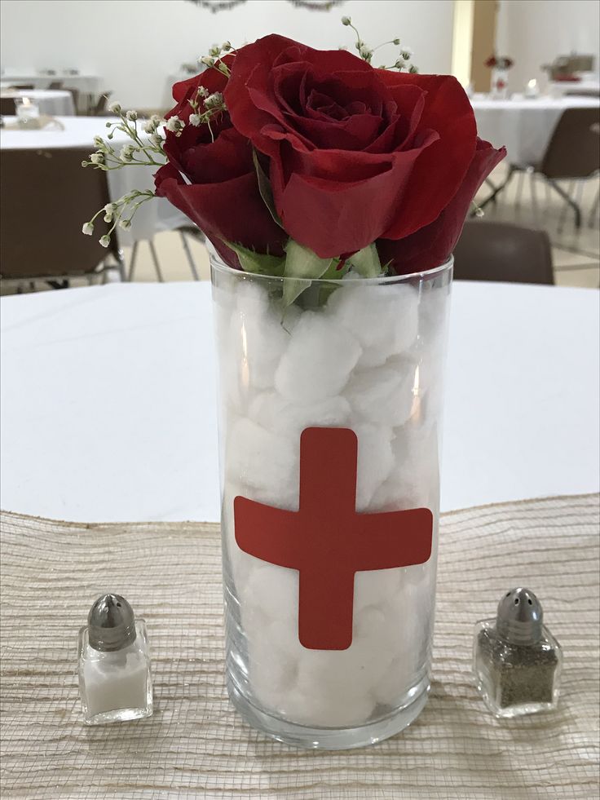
**Question:** Quick question, how long is the salt shaker at (114, 663)?
**Answer:** around 5.6 centimetres

**Question:** Please work out how wide the glass cylinder vase at (329, 497) is.
**Answer:** around 8.7 centimetres

**Question:** So how long's the glass cylinder vase at (329, 497)?
**Answer:** around 19.0 centimetres

**Question:** The salt shaker at (114, 663) to the pepper shaker at (517, 658), how far?
**Answer:** around 18.2 centimetres

**Question:** Along its longest axis, how long is the red floral arrangement in background at (315, 158)?
**Answer:** around 14.2 centimetres

**Question:** quick check: the salt shaker at (114, 663) or the red floral arrangement in background at (315, 158) closer to cam?
**Answer:** the red floral arrangement in background

